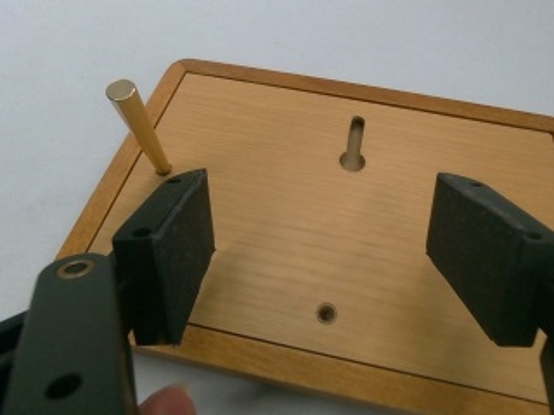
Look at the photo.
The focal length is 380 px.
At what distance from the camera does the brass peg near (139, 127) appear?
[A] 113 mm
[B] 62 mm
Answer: [A]
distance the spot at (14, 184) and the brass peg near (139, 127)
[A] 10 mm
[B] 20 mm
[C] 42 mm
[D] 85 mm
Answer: [D]
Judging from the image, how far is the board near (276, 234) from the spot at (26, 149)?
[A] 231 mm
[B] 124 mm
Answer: [B]
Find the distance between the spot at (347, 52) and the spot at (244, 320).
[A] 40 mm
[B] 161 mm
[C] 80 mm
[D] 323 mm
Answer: [B]
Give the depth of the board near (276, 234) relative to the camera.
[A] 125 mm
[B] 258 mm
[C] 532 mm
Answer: [A]
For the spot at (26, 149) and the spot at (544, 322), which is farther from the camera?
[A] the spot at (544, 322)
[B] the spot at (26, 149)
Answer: [B]
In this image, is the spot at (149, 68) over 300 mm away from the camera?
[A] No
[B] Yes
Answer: [A]
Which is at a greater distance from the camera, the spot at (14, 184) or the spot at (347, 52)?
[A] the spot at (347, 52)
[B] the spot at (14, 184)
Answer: [A]
